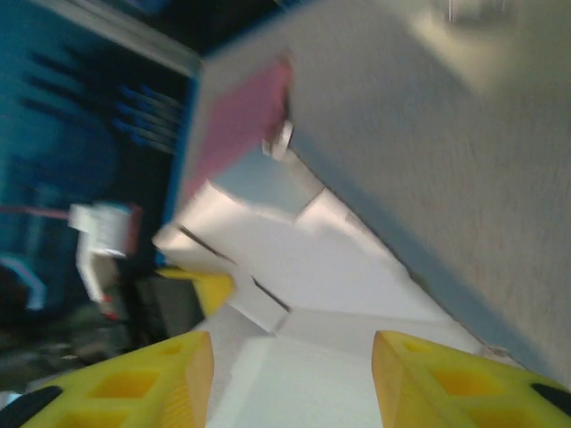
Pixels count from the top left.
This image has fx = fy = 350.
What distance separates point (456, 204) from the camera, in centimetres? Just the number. 31.9
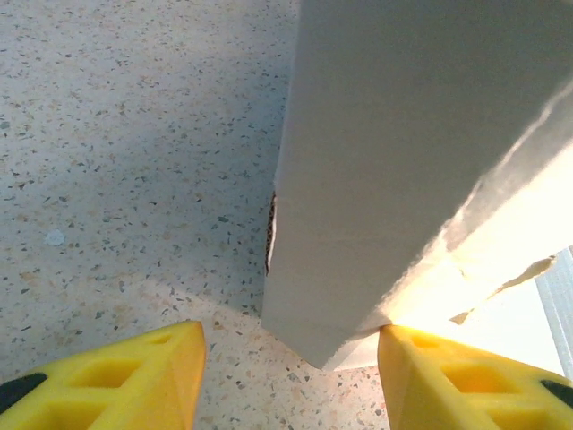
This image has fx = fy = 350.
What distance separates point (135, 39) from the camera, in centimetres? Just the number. 23.0
